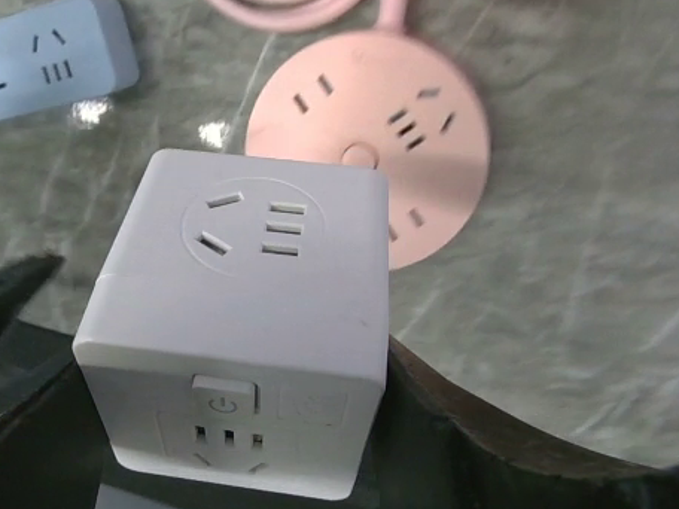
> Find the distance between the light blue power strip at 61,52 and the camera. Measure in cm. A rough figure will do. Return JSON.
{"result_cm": 27}
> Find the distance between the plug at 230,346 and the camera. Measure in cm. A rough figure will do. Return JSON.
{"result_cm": 11}
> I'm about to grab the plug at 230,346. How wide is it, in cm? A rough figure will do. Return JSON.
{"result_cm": 6}
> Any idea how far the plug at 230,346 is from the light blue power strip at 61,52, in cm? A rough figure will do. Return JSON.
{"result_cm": 21}
